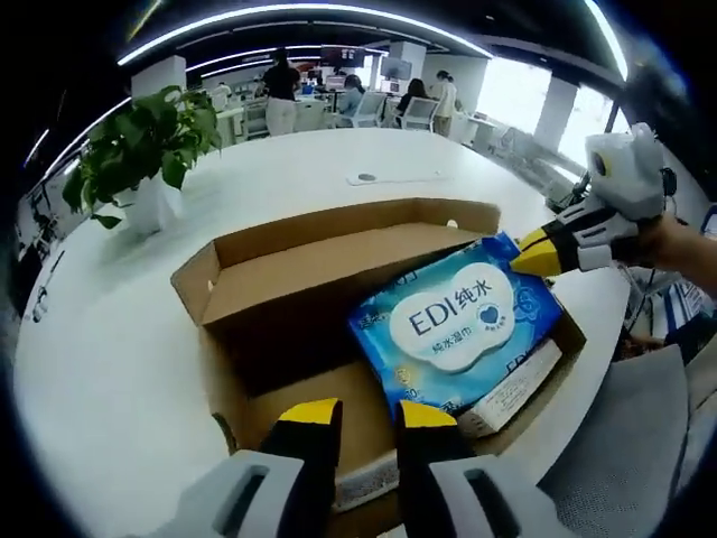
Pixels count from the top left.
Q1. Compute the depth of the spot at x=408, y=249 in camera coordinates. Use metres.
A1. I'd say 0.213 m.

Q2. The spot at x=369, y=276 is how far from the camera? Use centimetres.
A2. Around 17.9 cm.

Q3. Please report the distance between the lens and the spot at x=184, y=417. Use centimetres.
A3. Somewhere near 15.4 cm.

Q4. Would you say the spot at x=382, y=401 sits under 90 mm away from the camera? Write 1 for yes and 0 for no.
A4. 0

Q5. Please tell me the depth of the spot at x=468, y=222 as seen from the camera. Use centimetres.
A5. 27.0 cm.

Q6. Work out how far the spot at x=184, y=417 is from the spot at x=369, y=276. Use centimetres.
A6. They're about 22.9 cm apart.

